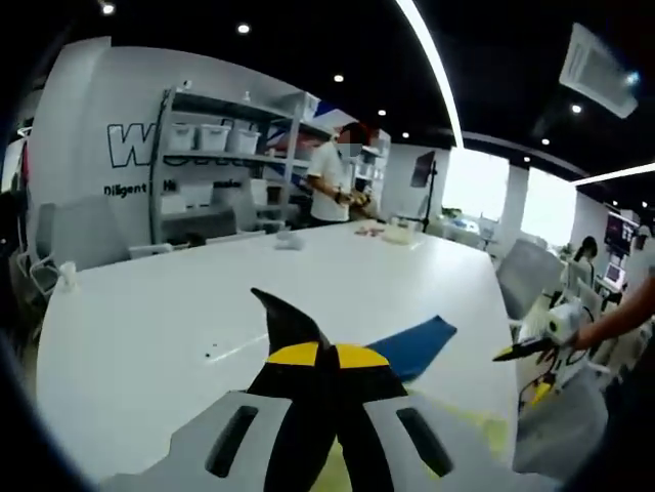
estimated depth of the dark point seen at (208, 356) (feet)	1
more remote of the person seen at (330, 185) and the spot at pixel (367, 163)	spot at pixel (367, 163)
closer to camera (the spot at pixel (162, 151) vs the spot at pixel (198, 373))	spot at pixel (198, 373)
depth at the spot at pixel (368, 179) (feet)	14
the spot at pixel (403, 147) z-depth (feet)	17
d(the person seen at (330, 185), the dark point seen at (208, 356)) (feet)	5
